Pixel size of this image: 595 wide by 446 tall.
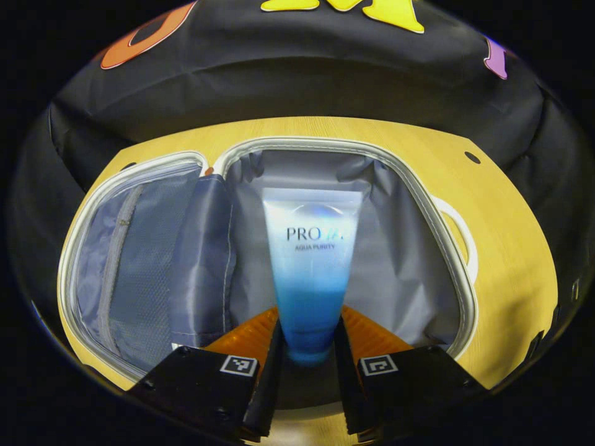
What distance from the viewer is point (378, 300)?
158 millimetres

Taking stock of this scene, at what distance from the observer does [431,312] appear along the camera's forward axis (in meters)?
0.124

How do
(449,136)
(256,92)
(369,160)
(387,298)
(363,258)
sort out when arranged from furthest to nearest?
1. (449,136)
2. (256,92)
3. (369,160)
4. (363,258)
5. (387,298)

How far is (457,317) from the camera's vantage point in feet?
0.314

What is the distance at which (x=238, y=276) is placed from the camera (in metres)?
0.165

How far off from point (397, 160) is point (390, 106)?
305 mm

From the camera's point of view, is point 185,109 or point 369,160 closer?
point 369,160

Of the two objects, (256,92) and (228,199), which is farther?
(256,92)

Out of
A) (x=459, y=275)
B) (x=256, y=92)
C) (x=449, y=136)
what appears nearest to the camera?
(x=459, y=275)

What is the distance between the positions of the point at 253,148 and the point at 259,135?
0.158 m

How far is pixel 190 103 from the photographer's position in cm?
31.8

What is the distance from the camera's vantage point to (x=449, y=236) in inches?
5.04

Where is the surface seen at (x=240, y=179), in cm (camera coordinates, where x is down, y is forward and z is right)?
(-5.7, 22.1, -6.7)

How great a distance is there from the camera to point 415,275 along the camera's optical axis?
0.498ft

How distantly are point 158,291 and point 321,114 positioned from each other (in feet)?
1.520

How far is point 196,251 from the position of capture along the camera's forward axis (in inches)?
5.06

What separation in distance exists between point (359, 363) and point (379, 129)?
451 millimetres

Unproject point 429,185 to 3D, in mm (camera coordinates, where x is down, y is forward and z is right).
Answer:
(-68, 254, 203)

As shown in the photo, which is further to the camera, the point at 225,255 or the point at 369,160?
the point at 369,160

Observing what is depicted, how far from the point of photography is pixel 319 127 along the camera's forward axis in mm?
358

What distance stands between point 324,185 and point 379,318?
0.595ft

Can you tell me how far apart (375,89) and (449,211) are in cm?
33.7

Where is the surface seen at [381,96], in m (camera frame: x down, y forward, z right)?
(-0.331, 0.334, 0.183)
